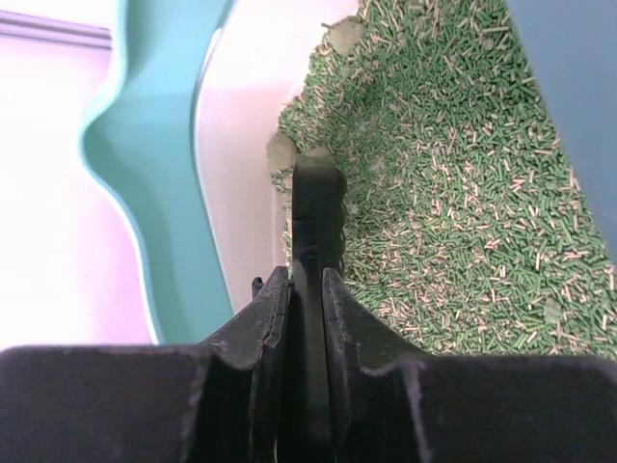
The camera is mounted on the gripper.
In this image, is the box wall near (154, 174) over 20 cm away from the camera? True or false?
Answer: true
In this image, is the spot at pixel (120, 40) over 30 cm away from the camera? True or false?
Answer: false
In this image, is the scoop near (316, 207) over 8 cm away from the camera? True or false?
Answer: true
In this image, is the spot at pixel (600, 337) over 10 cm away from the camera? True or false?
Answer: true
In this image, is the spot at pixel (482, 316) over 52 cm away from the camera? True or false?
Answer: false
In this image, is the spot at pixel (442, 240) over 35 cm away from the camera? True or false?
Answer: false
